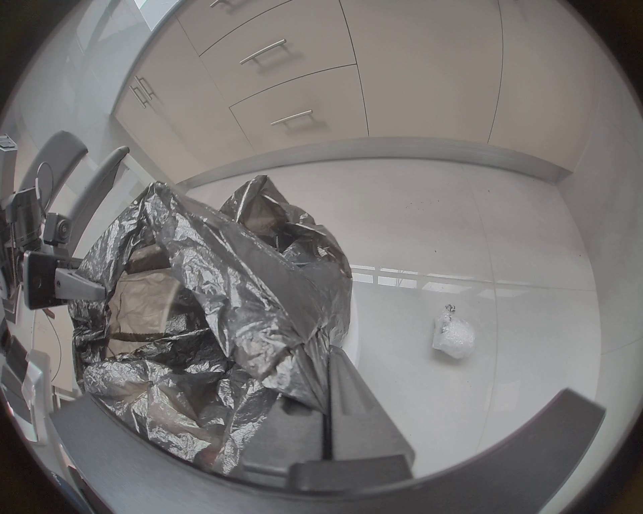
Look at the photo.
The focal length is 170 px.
[request] Where along the depth axis is pixel (368,146), counting from the camera? Answer in cm.
[reply] 54.7cm
[request] Where along the depth axis is pixel (358,284), counting from the camera? Answer in cm.
[reply] 37.8cm
[request] Where along the depth axis is pixel (457,225), counting from the camera? Answer in cm.
[reply] 36.8cm
[request] Where along the depth axis is pixel (187,158), counting from the camera? Answer in cm.
[reply] 69.3cm
[request] Where along the depth axis is pixel (195,177), counting from the camera? Answer in cm.
[reply] 91.7cm
[request] Where along the depth axis is pixel (423,224), counting from the camera? Answer in cm.
[reply] 39.9cm
